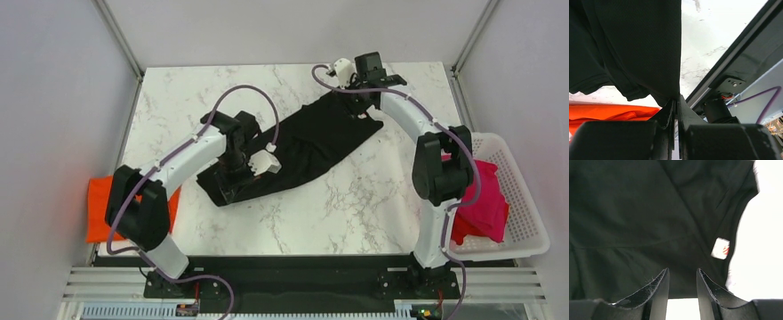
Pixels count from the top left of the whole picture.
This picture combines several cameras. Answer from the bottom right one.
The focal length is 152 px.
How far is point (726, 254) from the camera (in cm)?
25.6
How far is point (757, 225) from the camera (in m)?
0.254
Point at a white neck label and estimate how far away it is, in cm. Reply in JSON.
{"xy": [719, 248], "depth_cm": 25.2}
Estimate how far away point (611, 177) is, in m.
0.203
